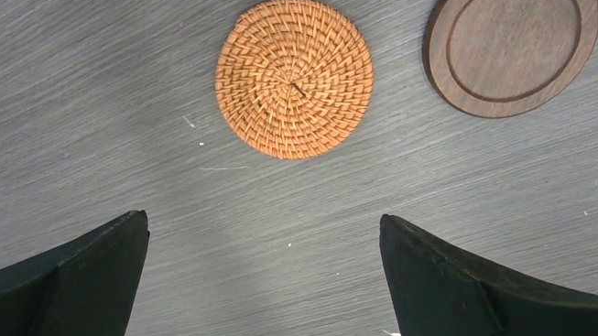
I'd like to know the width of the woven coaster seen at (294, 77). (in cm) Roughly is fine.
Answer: About 10cm.
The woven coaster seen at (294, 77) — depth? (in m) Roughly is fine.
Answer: Somewhere near 0.25m.
